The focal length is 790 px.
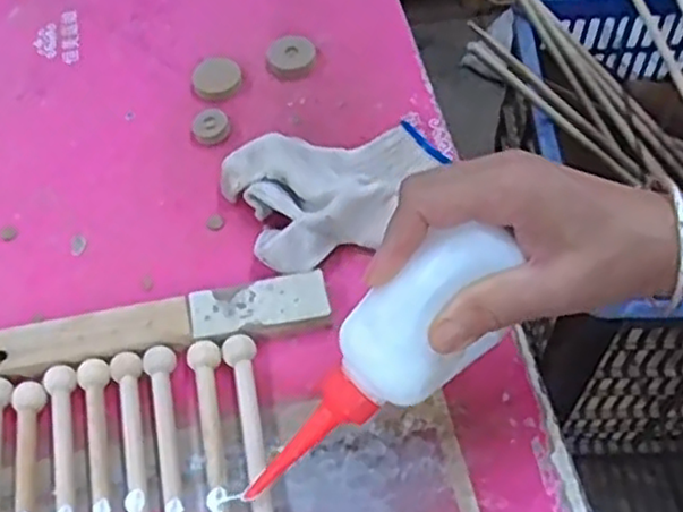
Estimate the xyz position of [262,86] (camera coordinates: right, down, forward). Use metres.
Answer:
(-0.057, -0.123, 0.571)

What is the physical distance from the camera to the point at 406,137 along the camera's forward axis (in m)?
0.53

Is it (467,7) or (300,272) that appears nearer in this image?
(300,272)

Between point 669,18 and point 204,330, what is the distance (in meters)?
0.77

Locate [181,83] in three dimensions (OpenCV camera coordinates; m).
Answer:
(-0.118, -0.127, 0.578)

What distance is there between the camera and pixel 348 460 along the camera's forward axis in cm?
42.6

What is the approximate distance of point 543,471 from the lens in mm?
416

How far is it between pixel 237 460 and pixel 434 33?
4.004 feet

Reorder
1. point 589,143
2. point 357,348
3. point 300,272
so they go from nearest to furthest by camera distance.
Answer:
point 357,348
point 300,272
point 589,143

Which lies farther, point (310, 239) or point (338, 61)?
point (338, 61)

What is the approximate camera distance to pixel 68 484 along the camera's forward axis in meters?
0.41

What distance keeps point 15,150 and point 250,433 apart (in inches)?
11.04

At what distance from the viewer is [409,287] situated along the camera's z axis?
1.211 feet

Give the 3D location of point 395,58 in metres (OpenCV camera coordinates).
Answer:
(0.039, -0.144, 0.577)

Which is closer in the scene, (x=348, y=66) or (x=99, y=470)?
(x=99, y=470)

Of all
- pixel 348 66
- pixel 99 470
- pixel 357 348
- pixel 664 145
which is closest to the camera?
pixel 357 348

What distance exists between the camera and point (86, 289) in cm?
49.2

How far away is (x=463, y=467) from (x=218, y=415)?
13.6 cm

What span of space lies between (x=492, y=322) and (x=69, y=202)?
0.31 meters

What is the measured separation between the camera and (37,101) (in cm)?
57.9

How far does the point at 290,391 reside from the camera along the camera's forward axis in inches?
17.70

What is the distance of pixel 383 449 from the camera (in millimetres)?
428
